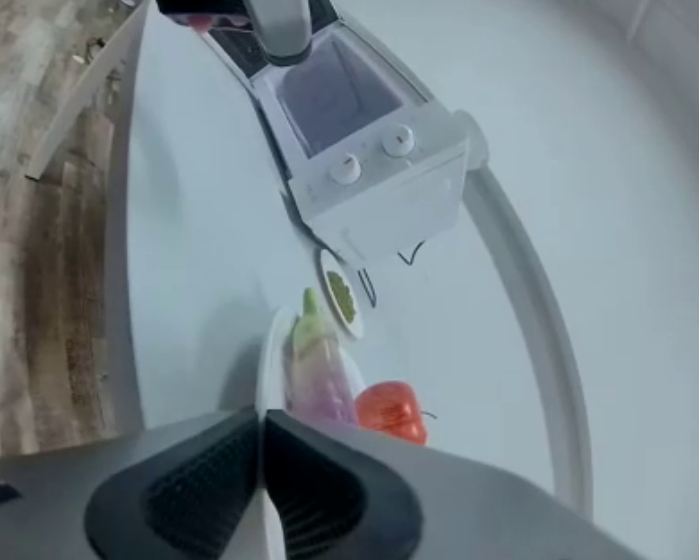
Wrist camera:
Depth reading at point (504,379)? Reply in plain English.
It's roughly 129.6 centimetres from the lens.

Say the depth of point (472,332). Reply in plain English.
Its depth is about 136.3 centimetres.

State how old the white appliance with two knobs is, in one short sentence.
The photo can't show how old the appliance is.

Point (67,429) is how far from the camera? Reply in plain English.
It's 41.0 centimetres away.

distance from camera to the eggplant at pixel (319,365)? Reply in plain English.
The camera is 15.6 centimetres from the eggplant at pixel (319,365).

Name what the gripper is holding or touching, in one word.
Plate

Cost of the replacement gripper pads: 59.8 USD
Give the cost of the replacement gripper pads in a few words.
59.8 USD

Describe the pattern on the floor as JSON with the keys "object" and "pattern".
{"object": "floor", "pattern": "wood grain"}

